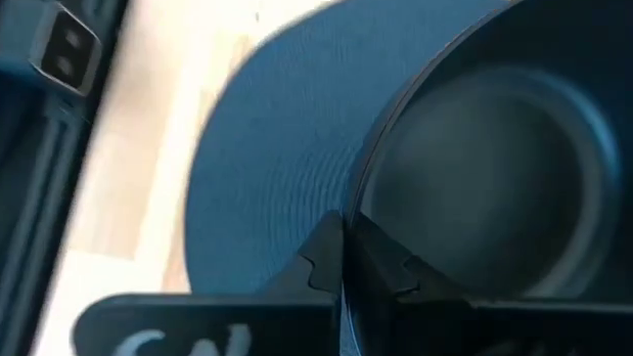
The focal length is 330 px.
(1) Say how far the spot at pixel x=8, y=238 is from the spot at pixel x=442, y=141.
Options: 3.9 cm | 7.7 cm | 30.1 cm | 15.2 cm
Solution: 30.1 cm
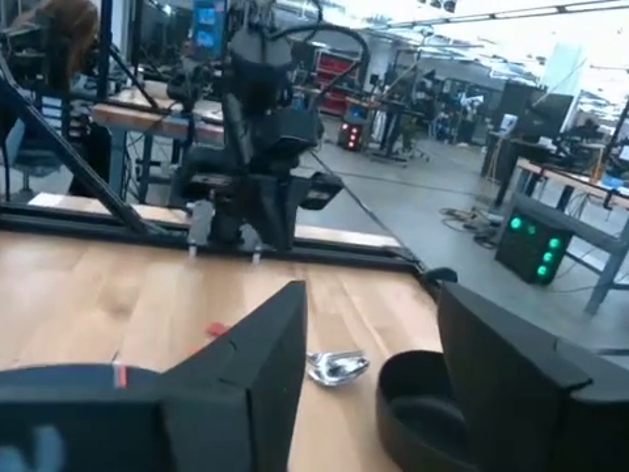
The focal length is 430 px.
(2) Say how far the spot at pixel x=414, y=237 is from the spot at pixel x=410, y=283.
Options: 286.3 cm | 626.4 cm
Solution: 286.3 cm
